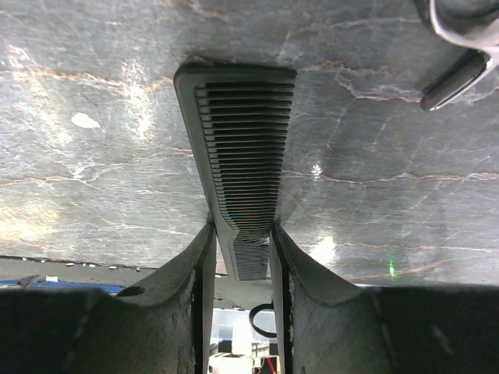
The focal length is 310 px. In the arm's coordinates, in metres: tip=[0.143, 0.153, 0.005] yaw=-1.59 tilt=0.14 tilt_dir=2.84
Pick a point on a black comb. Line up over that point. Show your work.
Black comb: at (245, 171)
Where the gripper would land: (244, 230)
Gap right in the picture ~ 0.001 m
Gap up in the picture ~ 0.053 m
Picture right, in the arm's axes = (cos(yaw), sin(yaw)) = (cos(-1.59), sin(-1.59)) = (-0.019, -1.000)
Picture up, in the arm's axes = (-sin(yaw), cos(yaw)) = (1.000, -0.019)
Move = gap right * picture right + gap up * picture up = 0.001 * (-0.019, -1.000) + 0.053 * (1.000, -0.019) = (0.053, -0.002) m
Target = tip + move = (0.143, 0.153) + (0.053, -0.002) = (0.196, 0.151) m
Distance to move = sqrt(0.053**2 + (-0.002)**2) = 0.053 m
Already lined up (within 0.02 m)? 0.053 >= 0.02, so no
